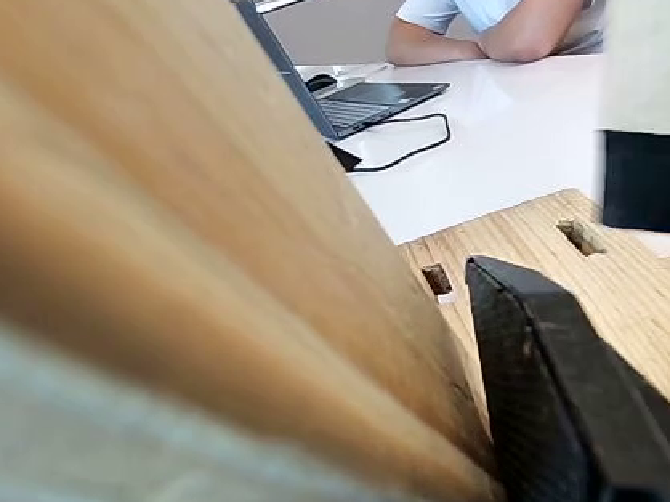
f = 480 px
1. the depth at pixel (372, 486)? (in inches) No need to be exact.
around 2 inches
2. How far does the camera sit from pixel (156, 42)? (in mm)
around 50 millimetres
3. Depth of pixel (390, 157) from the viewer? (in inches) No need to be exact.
around 22 inches
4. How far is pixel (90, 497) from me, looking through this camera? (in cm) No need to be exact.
around 5 centimetres
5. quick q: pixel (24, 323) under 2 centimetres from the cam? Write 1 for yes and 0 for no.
0
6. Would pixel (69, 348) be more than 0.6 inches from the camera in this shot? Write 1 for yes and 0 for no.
1
